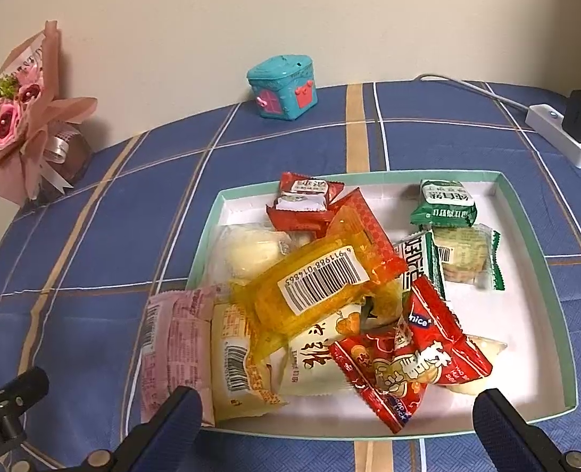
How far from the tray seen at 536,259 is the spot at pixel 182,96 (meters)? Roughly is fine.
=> 0.61
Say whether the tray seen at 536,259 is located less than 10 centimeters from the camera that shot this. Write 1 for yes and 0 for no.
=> 0
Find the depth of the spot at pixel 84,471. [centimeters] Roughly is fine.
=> 5
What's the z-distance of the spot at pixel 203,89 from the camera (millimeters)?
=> 555
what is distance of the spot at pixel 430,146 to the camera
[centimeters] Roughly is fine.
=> 36
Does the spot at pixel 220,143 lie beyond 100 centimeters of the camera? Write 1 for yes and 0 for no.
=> 0
